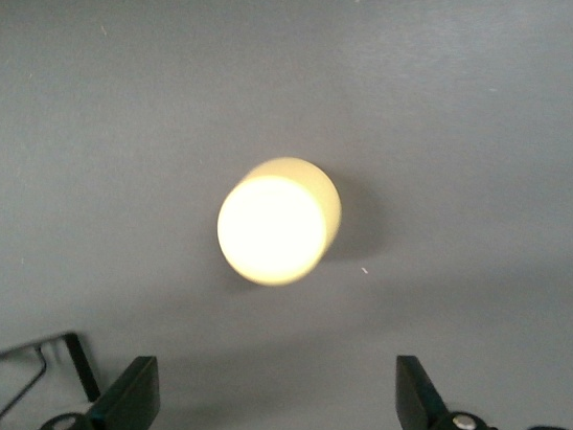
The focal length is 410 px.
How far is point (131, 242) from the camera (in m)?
0.300
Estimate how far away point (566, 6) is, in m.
0.264
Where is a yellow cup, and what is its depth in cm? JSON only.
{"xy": [279, 216], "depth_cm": 20.4}
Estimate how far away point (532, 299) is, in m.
0.295
